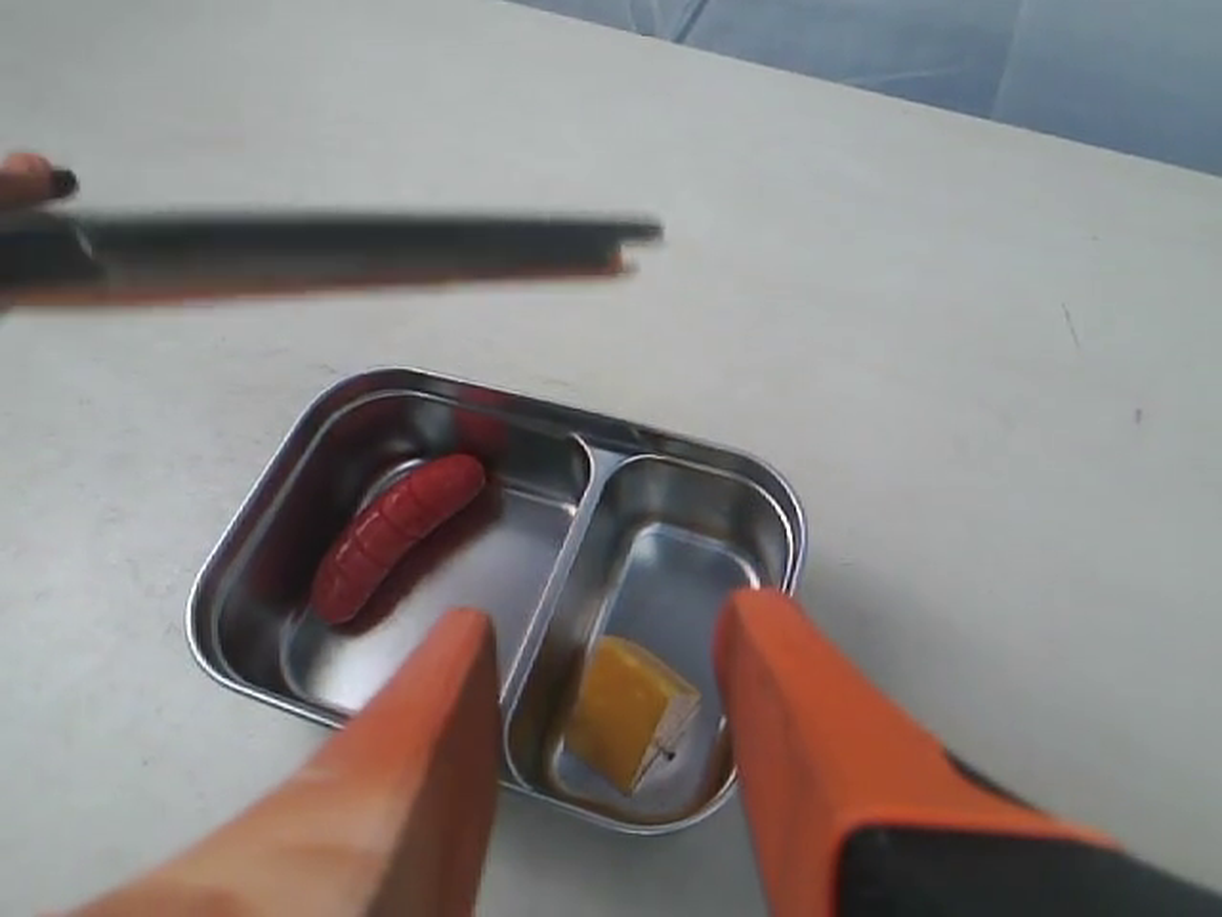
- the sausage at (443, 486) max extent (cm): 9.4
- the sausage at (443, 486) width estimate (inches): 1.0
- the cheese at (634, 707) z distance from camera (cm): 34.9
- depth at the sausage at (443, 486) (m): 0.429
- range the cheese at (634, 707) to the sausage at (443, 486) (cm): 13.9
